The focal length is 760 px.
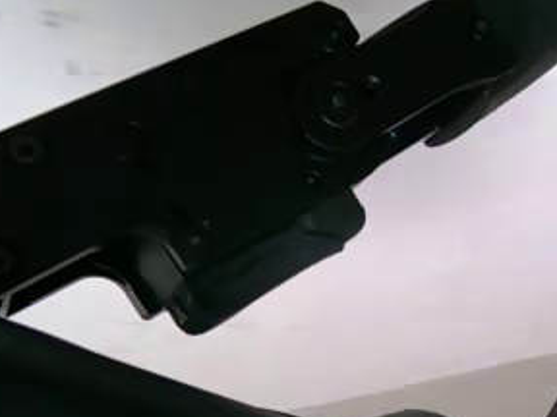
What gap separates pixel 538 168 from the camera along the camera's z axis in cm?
40.5

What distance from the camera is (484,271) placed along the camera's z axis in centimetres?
50.9

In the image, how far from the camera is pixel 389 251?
1.506ft

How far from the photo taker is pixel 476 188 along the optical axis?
0.413 meters

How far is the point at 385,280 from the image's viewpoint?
1.620 ft

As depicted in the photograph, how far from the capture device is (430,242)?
45.8 centimetres

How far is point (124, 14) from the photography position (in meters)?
0.278

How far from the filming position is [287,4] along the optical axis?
11.11 inches

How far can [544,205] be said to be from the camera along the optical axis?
0.442m
